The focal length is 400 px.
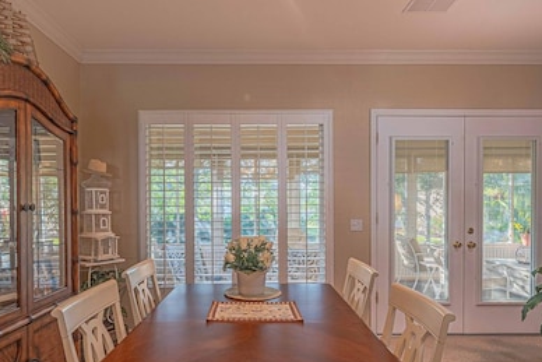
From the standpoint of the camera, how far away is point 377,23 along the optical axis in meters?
3.18

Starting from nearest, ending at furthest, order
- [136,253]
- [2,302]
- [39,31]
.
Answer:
1. [2,302]
2. [39,31]
3. [136,253]

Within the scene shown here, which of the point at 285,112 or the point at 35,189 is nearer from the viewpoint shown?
the point at 35,189

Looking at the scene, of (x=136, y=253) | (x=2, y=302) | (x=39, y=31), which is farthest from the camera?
(x=136, y=253)

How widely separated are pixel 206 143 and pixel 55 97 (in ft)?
4.91

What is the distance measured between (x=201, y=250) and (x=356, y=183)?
1555 mm

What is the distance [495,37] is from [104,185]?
11.7 ft

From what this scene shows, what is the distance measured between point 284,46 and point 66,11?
1728 mm

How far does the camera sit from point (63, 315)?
4.27 feet

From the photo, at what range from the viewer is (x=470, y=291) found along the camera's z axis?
374cm

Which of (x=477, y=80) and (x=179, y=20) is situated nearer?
(x=179, y=20)

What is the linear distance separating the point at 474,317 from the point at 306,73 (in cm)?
276

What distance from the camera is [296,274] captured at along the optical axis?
362 cm

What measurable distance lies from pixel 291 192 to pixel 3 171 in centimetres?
231

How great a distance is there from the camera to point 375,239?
372cm

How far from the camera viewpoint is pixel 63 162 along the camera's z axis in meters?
2.50

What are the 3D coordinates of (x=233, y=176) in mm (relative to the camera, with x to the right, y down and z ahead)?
(-345, -30, 3661)

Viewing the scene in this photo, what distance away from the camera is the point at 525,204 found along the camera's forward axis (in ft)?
12.5

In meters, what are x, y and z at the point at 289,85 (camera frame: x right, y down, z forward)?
(0.17, -0.86, 3.77)

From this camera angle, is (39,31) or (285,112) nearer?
(39,31)

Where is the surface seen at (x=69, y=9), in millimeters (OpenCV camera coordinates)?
(-1447, -1219, 2903)

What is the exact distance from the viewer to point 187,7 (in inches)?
114

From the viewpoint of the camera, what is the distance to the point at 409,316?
1.50 meters
